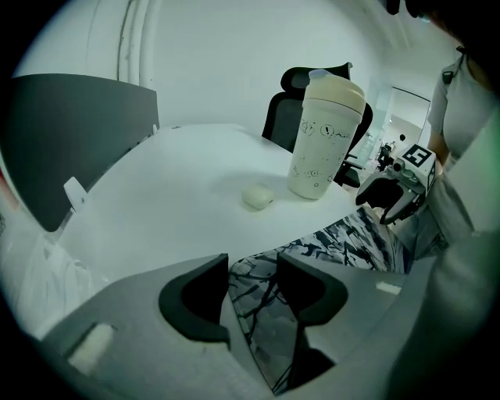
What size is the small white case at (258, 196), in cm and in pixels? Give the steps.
Physical span ≈ 4.3 cm
Opposite edges: (246, 186), (268, 205)
Span in pixels = √((268 − 246)² + (205 − 186)²) = 29 px
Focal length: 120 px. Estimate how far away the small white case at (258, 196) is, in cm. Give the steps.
Depth = focal length × physical span / span in pixels = 120 × 4.3 / 29 = 17.8 cm
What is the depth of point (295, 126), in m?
0.486
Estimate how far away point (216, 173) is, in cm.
22.7
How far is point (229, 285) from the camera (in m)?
0.088
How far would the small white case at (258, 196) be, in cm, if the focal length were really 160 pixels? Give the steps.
Depth = focal length × physical span / span in pixels = 160 × 4.3 / 29 = 23.7 cm
